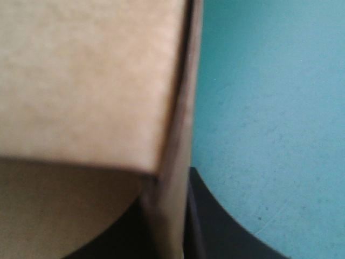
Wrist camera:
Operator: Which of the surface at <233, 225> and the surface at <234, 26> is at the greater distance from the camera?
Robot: the surface at <234, 26>
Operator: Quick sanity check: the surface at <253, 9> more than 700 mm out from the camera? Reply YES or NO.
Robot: NO
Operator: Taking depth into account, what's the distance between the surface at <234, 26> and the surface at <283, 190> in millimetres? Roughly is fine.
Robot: around 174 mm
